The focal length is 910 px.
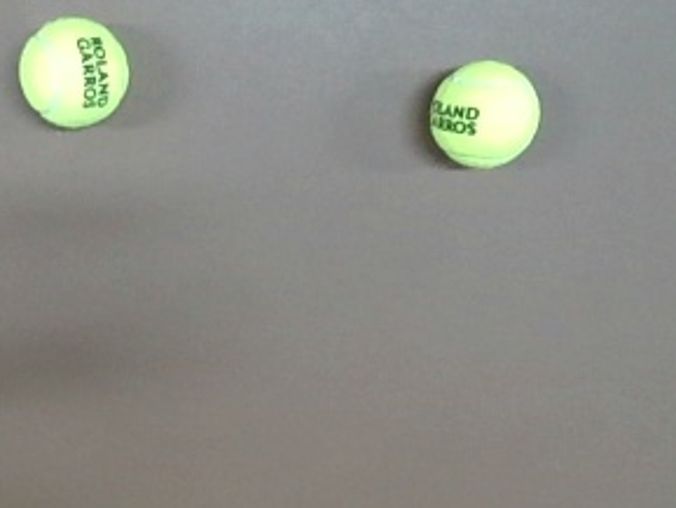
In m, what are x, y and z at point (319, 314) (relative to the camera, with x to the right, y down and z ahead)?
(-0.015, 0.044, 0.653)

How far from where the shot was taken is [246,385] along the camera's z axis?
0.656m

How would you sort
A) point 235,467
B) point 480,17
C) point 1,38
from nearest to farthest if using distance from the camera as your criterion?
1. point 1,38
2. point 480,17
3. point 235,467

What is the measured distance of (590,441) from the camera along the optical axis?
70.5 cm

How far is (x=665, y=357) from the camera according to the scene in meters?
0.698

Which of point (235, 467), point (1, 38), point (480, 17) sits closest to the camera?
point (1, 38)

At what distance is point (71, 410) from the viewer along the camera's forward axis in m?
0.640

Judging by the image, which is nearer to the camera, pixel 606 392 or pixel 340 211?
pixel 340 211

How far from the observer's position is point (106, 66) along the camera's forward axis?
551mm

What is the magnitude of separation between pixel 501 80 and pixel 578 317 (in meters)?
0.193

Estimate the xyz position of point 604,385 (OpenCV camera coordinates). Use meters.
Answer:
(0.191, 0.096, 0.697)

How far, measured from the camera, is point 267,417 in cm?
66.4

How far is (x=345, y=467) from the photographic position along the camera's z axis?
0.681 metres

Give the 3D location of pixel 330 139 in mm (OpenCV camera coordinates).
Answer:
(-6, -78, 628)

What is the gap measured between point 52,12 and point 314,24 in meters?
0.174

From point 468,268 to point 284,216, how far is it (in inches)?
5.38

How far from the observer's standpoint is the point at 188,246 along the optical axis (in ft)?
2.062

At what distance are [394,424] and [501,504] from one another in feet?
0.350

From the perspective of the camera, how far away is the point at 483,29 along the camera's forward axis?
62.8 cm

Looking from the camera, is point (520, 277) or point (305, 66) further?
point (520, 277)

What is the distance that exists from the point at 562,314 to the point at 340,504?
8.41 inches

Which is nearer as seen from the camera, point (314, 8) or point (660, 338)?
point (314, 8)

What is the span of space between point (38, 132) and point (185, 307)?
160 millimetres
